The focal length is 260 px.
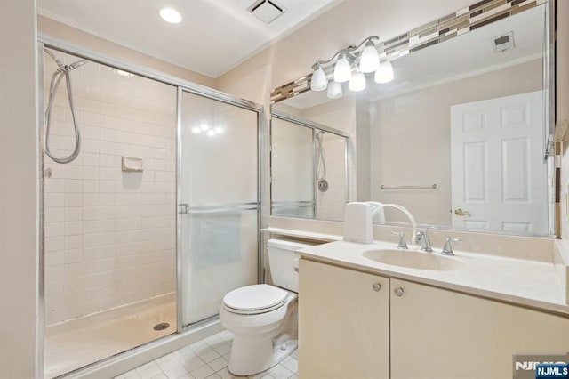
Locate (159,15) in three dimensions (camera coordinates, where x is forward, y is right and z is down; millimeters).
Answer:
(1923, -929, -1292)

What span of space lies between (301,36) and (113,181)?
6.64 feet

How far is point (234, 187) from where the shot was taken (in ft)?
7.15

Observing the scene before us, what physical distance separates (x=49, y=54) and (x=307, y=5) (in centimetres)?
161

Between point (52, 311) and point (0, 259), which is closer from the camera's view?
point (0, 259)

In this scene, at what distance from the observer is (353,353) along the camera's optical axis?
3.49ft

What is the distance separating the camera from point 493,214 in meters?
1.22

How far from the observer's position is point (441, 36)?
1365mm

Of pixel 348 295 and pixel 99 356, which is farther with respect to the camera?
pixel 99 356

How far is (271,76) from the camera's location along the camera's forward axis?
2262 mm

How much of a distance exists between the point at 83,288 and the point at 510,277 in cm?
279

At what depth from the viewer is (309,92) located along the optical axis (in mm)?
1959

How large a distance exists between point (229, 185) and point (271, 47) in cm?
126

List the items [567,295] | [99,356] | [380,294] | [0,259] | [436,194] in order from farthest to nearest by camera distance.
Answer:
[99,356] > [436,194] > [380,294] > [567,295] > [0,259]

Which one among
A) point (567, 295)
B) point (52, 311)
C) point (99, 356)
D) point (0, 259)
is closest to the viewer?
point (0, 259)

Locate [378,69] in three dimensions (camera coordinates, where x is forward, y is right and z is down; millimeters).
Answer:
(1576, 572, -729)

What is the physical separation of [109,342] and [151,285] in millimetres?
700

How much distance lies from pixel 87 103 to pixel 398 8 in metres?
2.40

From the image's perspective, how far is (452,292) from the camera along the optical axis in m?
0.85

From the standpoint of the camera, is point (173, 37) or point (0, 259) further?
point (173, 37)

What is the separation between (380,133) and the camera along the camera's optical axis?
5.34ft

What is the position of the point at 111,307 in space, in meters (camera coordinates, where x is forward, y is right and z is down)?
(2.26, -1.51, 1.03)

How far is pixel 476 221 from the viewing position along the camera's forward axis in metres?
1.27
